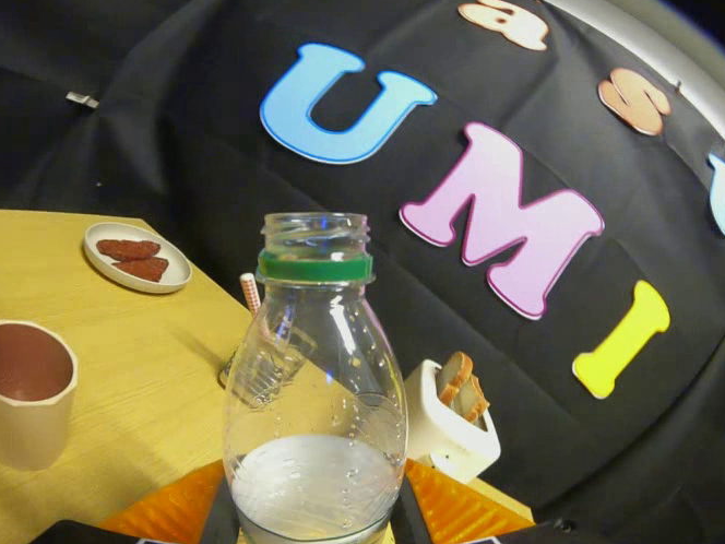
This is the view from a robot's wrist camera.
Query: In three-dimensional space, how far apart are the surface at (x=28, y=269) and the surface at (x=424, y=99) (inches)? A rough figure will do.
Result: 32
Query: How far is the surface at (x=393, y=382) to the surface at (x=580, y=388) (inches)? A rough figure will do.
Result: 30
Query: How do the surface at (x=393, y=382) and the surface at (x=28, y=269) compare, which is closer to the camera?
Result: surface at (x=393, y=382)
